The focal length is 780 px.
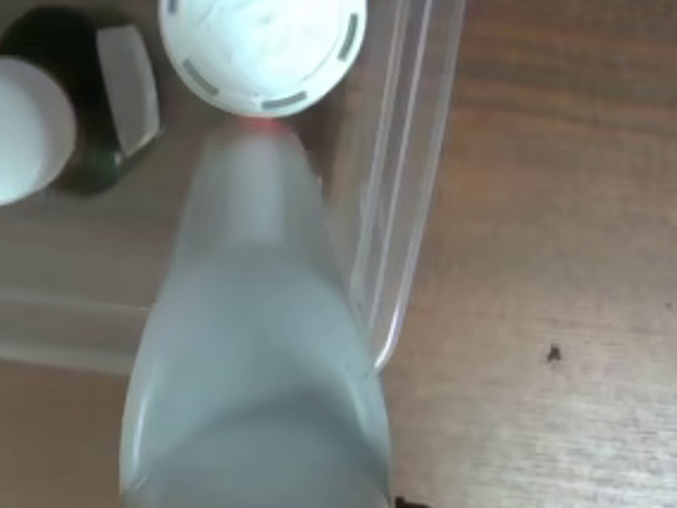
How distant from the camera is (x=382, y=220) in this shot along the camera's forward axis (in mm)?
284

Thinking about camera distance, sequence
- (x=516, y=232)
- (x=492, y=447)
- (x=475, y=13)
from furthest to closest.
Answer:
(x=492, y=447), (x=516, y=232), (x=475, y=13)

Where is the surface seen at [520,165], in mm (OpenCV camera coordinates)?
(62, -30, 281)

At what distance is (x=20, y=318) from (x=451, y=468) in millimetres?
180

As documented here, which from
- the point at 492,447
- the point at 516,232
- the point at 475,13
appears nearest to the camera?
the point at 475,13

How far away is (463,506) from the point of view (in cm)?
31.8

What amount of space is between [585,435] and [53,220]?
0.716ft

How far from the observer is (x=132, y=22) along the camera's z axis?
26.0 centimetres

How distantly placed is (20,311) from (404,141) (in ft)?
0.518

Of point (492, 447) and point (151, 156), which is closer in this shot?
point (151, 156)

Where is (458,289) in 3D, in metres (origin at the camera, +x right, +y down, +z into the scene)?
(0.043, 0.013, 0.293)

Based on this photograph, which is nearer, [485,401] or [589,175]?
[589,175]

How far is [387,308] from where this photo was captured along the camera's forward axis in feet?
0.964

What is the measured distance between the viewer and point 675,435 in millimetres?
313

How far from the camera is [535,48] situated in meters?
0.271

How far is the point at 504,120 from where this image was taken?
0.277 metres

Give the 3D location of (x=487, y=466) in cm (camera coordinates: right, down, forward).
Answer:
(5.7, 8.3, 31.3)

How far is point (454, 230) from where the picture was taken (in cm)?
28.6

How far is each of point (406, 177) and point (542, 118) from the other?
0.162ft

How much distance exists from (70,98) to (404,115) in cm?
12.7

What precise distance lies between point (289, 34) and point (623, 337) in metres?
0.216

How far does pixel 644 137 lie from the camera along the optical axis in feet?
0.922

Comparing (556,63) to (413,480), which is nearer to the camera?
(556,63)
